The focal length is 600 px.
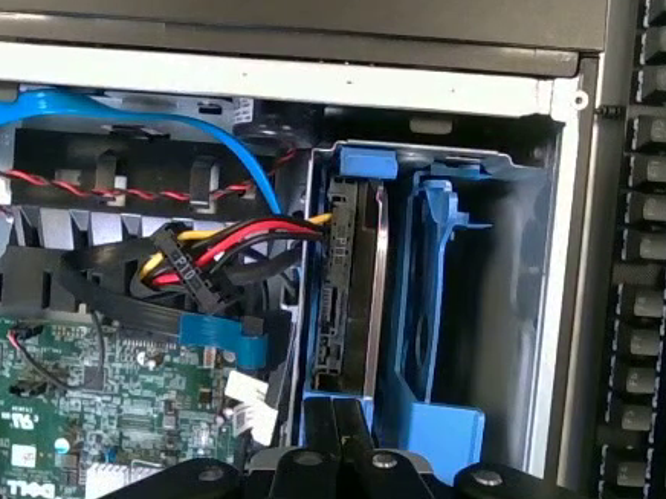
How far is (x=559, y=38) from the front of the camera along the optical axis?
0.164 meters

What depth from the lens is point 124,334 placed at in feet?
1.029

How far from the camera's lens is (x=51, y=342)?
31.4 cm

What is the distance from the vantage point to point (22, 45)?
6.28 inches

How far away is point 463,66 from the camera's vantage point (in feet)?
0.538

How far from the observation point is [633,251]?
0.316 meters

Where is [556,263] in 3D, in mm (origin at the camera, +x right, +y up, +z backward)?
(61, -4, -170)

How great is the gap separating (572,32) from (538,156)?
0.114 feet

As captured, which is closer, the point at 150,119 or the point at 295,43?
the point at 295,43

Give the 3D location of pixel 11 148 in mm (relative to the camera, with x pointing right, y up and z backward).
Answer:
(-127, 40, -227)

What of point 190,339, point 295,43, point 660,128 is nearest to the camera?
point 190,339

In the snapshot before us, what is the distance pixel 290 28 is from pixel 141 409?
234 millimetres

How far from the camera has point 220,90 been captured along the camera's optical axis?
16.2 centimetres

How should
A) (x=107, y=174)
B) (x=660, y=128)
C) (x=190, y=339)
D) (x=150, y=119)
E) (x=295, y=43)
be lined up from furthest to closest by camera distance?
(x=660, y=128)
(x=107, y=174)
(x=150, y=119)
(x=295, y=43)
(x=190, y=339)

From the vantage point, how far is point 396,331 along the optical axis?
0.726 ft

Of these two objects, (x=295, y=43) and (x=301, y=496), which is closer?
(x=301, y=496)

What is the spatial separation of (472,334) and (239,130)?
0.117 meters

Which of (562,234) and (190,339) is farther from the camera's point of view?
(562,234)

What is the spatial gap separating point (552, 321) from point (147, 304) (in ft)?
0.359

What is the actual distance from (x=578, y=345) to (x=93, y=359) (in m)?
0.264

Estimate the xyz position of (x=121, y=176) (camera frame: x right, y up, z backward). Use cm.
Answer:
(-8.2, 2.8, -22.8)

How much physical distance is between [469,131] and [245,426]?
0.511 feet

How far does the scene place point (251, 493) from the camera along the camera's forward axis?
10.4cm
